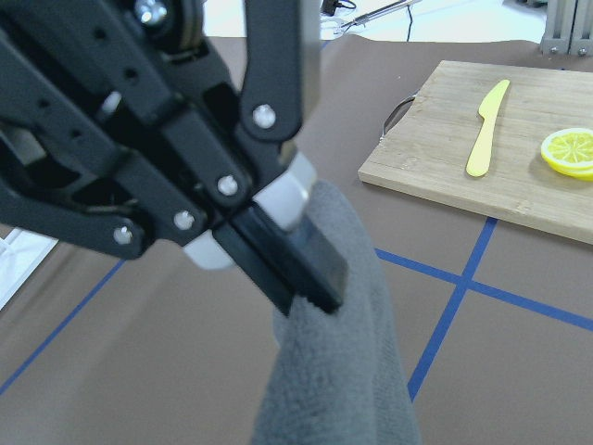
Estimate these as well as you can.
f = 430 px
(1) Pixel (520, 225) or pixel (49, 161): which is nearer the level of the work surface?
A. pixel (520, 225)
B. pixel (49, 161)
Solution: A
